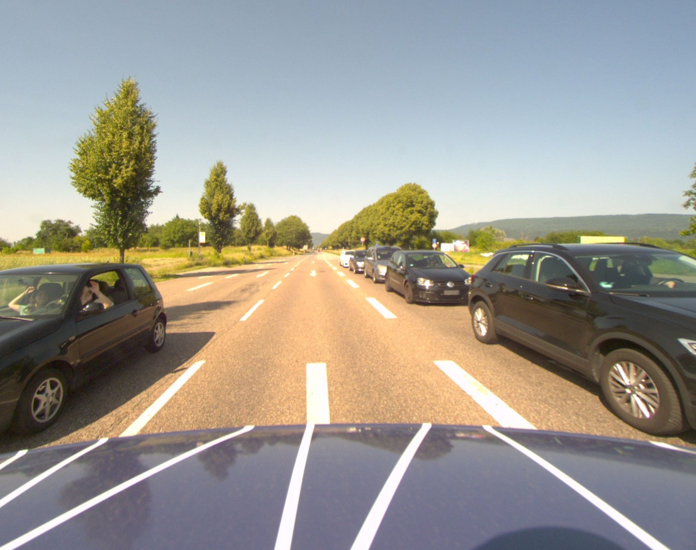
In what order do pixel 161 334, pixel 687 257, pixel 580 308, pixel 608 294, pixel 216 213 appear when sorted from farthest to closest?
pixel 216 213, pixel 687 257, pixel 161 334, pixel 608 294, pixel 580 308

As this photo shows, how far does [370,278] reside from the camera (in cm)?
1809

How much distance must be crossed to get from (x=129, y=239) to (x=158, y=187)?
4090mm

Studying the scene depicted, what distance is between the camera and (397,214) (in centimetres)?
7789

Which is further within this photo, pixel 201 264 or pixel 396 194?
pixel 396 194

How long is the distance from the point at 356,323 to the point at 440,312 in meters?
2.46

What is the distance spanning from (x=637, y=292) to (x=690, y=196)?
32.0m

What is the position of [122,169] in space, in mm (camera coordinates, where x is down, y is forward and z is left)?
(-5292, 15850, 11335)

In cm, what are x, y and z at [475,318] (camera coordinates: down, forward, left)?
(68, 585, -201)

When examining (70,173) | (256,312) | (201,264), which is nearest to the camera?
(256,312)

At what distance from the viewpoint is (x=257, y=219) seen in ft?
187

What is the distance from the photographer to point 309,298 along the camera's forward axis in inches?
453

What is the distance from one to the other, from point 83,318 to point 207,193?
36.8 metres

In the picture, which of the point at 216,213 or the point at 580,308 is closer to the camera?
the point at 580,308

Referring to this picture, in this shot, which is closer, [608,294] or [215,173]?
[608,294]

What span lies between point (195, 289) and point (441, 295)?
1039cm

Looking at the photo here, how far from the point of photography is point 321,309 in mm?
9475

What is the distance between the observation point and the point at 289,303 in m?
10.4

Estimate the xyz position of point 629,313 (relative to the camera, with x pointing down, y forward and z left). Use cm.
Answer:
(34, 349, -254)

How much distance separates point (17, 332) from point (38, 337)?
85cm

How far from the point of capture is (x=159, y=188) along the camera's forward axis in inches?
773

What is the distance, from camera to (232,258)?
43.7 metres

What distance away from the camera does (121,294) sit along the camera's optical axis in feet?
16.0
